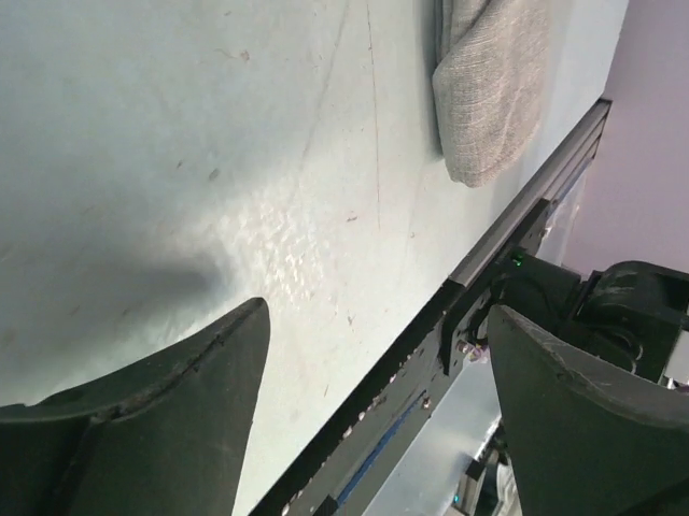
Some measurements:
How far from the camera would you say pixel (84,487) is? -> roughly 63 millimeters
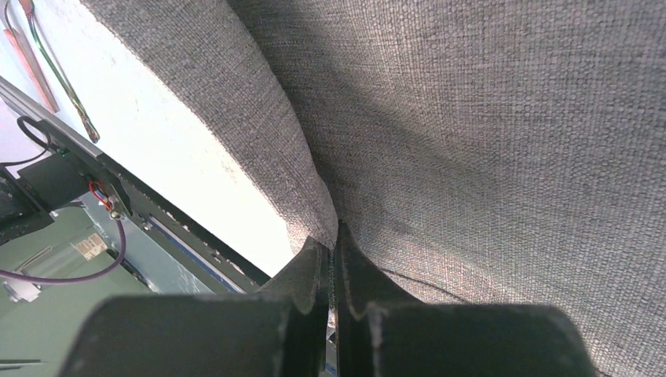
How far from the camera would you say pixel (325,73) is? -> roughly 114 millimeters
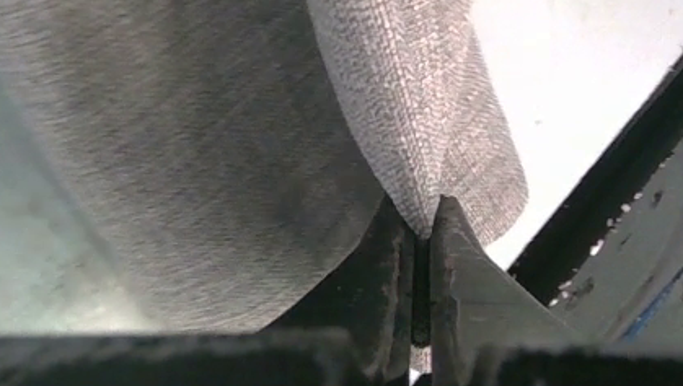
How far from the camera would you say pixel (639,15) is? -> roughly 218 millimeters
